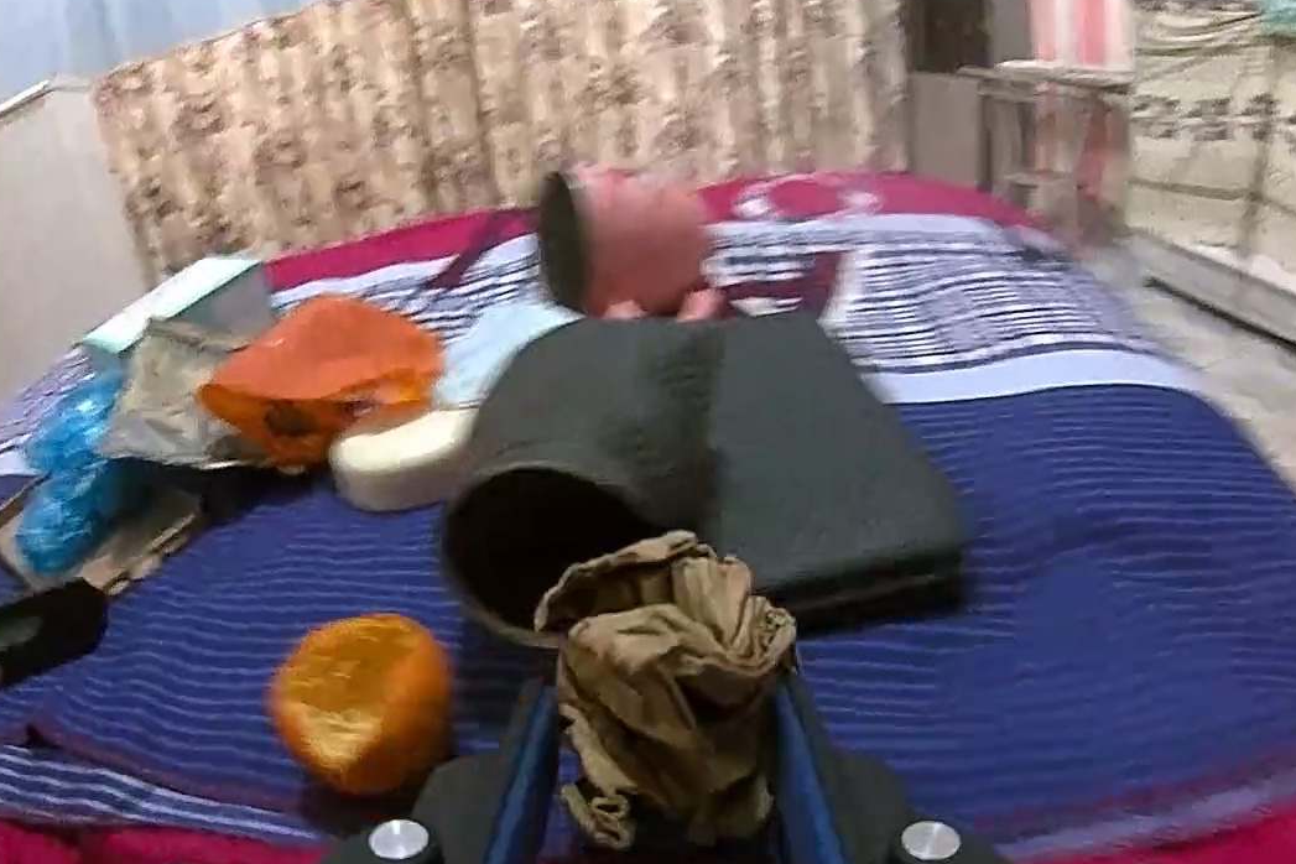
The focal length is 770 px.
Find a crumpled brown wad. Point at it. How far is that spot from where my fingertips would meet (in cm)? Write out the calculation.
Where the fingertips would meet: pixel (666, 708), depth ≈ 12.9 cm
Crumpled brown wad: pixel (671, 677), depth ≈ 10.1 cm
Ahead = object depth - fingertip depth = 10.1 - 12.9 = -2.8 cm
Right of the fingertips ≈ 0.0 cm
Down from the fingertips ≈ -1.2 cm
Straight-line distance = √(ahead² + right² + down²) = √((-2.8)² + 0.0² + (-1.2)²) = 3.0 cm
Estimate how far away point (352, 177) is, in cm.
206.9
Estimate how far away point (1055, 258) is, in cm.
35.9
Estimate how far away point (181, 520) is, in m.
0.247
